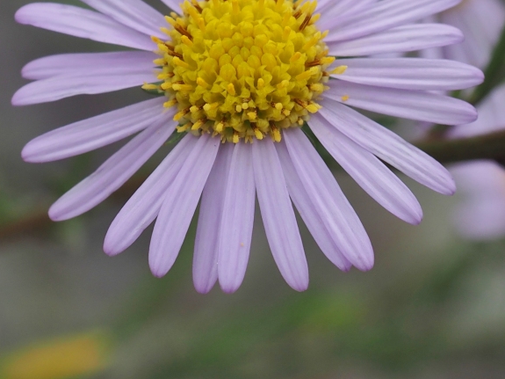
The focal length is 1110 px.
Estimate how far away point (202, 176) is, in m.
0.09
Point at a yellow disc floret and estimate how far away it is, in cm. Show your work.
Position in the image: (243, 61)
Edge pixels: (152, 86), (324, 33)
Size in pixels = √((324 − 152)² + (86 − 33)²) = 180 px
Physical size ≈ 1.5 cm
Distance from the camera = focal length × physical size / size in pixels = 1110 × 1.5 / 180 = 9.2 cm
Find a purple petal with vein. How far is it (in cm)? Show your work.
Position in the image: (403, 103)
Edge pixels: (328, 91), (475, 115)
Size in pixels = √((475 − 328)² + (115 − 91)²) = 149 px
Physical size ≈ 1.2 cm
Distance from the camera = focal length × physical size / size in pixels = 1110 × 1.2 / 149 = 8.9 cm
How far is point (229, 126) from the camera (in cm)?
8.9
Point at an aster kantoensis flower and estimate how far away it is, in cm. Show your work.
Position in the image: (248, 75)
Edge pixels: (17, 18), (473, 110)
Size in pixels = √((473 − 17)² + (110 − 18)²) = 465 px
Physical size ≈ 3.7 cm
Distance from the camera = focal length × physical size / size in pixels = 1110 × 3.7 / 465 = 8.8 cm
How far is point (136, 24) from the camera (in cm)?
9.0
